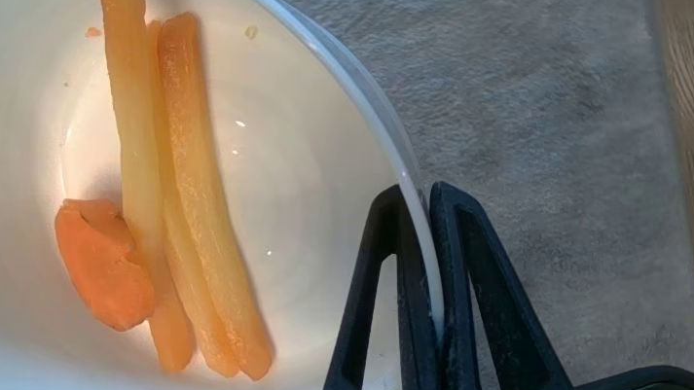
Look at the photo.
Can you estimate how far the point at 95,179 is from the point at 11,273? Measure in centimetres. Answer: My estimate is 2.9 centimetres.
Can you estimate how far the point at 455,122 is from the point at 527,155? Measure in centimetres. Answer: My estimate is 9.2 centimetres.
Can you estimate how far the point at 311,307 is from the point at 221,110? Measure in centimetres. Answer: My estimate is 5.1 centimetres.
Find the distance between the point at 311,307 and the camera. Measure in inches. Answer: I'd say 5.9 inches.
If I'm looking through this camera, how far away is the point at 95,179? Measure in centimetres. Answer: Approximately 15.1 centimetres.
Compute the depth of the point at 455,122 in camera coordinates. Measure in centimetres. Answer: Close to 72.1 centimetres.
